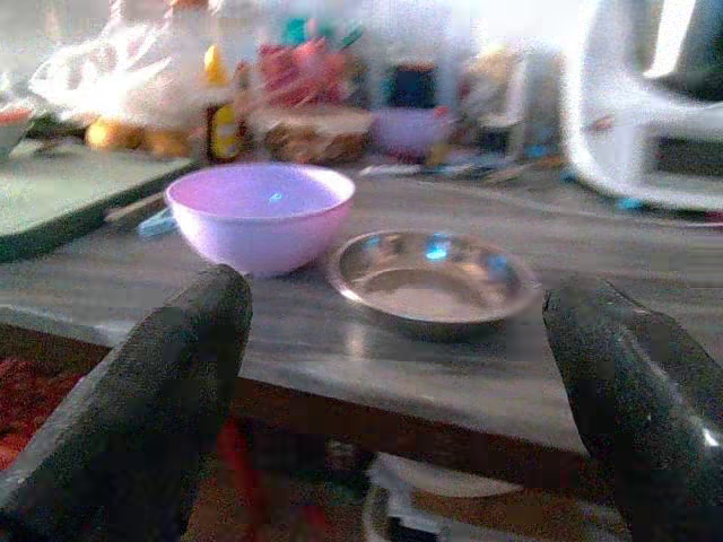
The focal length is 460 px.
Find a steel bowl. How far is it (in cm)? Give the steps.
Position in the image: (443, 287)
Opposite edges: (333, 285), (538, 285)
Size in the image = 538 - 333 = 205 px
True size ≈ 13.7 cm
Distance from the camera = focal length × true size / size in the image = 460 × 13.7 / 205 = 30.7 cm
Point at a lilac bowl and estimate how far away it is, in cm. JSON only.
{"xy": [287, 202], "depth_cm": 40.8}
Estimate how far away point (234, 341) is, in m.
0.087
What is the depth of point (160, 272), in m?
0.367
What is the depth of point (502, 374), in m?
0.260
